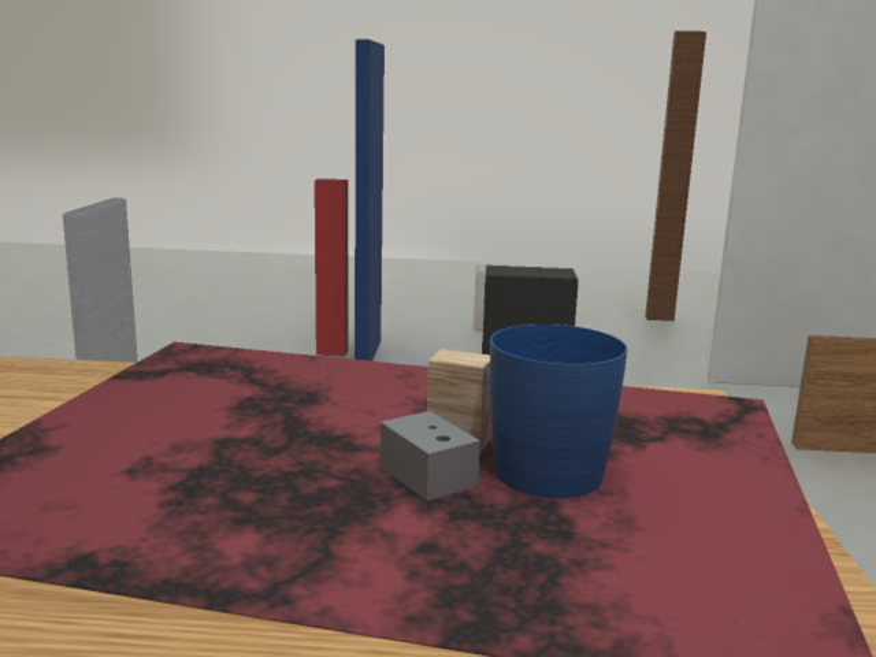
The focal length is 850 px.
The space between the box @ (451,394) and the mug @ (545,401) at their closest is 1.0 cm.
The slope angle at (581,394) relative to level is 87°.
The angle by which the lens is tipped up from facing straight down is 74°.
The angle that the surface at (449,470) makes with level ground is 90°.
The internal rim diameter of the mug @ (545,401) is 9.0 cm.
